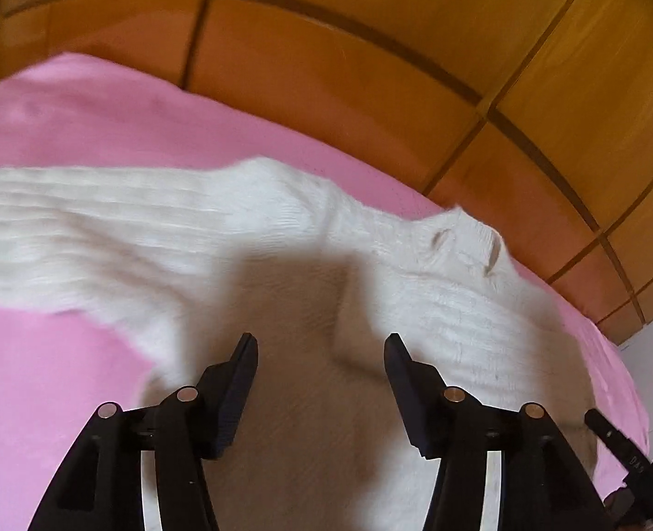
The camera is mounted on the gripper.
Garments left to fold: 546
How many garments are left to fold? 546 garments
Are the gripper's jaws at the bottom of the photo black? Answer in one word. Yes
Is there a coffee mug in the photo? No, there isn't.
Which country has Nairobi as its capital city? Nairobi is the capital city of Kenya.
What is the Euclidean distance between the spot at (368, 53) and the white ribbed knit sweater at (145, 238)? Somewhere around 32.1 cm.
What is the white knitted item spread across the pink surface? It is a white sweater.
